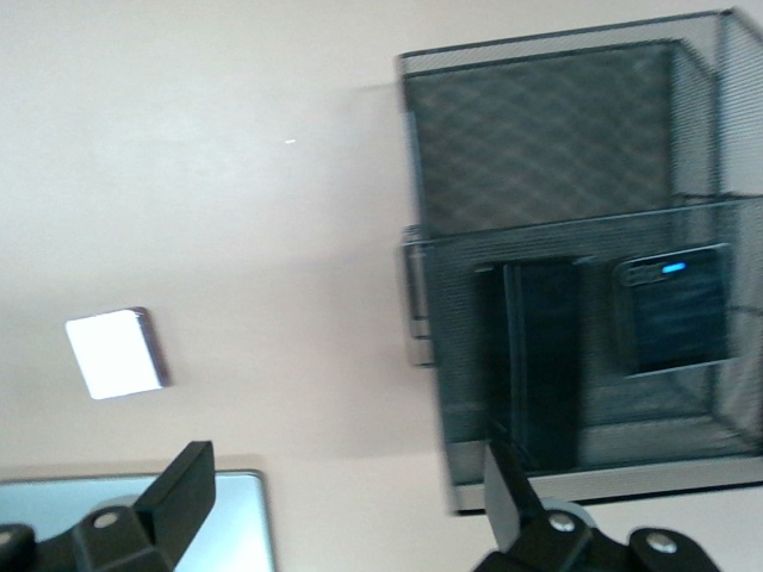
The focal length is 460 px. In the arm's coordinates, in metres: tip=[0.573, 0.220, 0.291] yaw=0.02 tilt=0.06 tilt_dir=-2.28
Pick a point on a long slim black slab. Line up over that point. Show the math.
Long slim black slab: at (543, 359)
Where the gripper would land: (383, 299)
Gap right in the picture ≈ 0.120 m
Gap up in the picture ≈ -0.021 m
Picture right, in the arm's axes = (cos(yaw), sin(yaw)) = (cos(0.02), sin(0.02)) = (1.000, 0.020)
Picture up, in the arm's axes = (-sin(yaw), cos(yaw)) = (-0.020, 1.000)
Move = gap right × picture right + gap up × picture up = 0.120 × (1.000, 0.020) + (-0.021) × (-0.020, 1.000) = (0.120, -0.019) m
Target = tip + move = (0.573, 0.220) + (0.120, -0.019) = (0.693, 0.201) m
Distance to move = √(0.120² + (-0.019)²) = 0.121 m
Lined up to begin with (within 0.02 m)? 0.121 ≥ 0.02, so no
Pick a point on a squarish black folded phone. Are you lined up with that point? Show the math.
Squarish black folded phone: at (674, 310)
Where the gripper would land: (383, 299)
Gap right in the picture ≈ 0.204 m
Gap up in the picture ≈ 0.017 m (measured in the arm's xy plane; from this camera angle, the point appears below the landing spot)
Picture right, in the arm's axes = (cos(yaw), sin(yaw)) = (cos(0.02), sin(0.02)) = (1.000, 0.020)
Picture up, in the arm's axes = (-sin(yaw), cos(yaw)) = (-0.020, 1.000)
Move = gap right × picture right + gap up × picture up = 0.204 × (1.000, 0.020) + 0.017 × (-0.020, 1.000) = (0.204, 0.021) m
Target = tip + move = (0.573, 0.220) + (0.204, 0.021) = (0.777, 0.241) m
Distance to move = √(0.204² + 0.021²) = 0.205 m
Lined up (within 0.02 m)? 0.205 ≥ 0.02, so no
